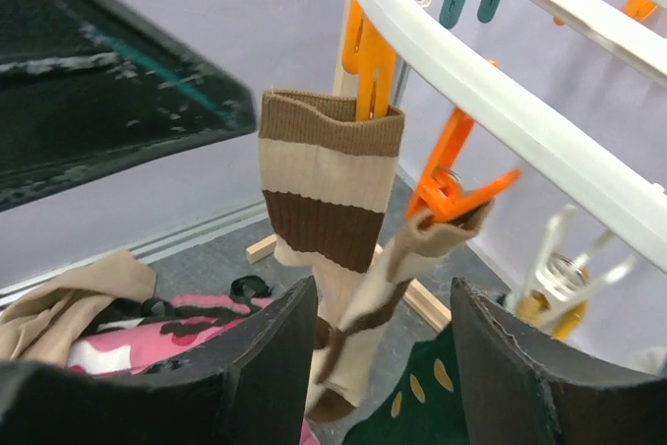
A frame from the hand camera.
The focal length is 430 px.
Question: From the jaws, how far left or right is the tan cloth @ (44, 320)?
Answer: left 13.3 in

Question: Report the depth value at the sock @ (328, 155).
Answer: 8.4 in

Question: How much reach is still needed along the approach axis to get level with the tan cloth @ (44, 320)?
Answer: 4.6 in

Question: Which way is the sock @ (328, 155), left or right of the gripper jaws?
Answer: left

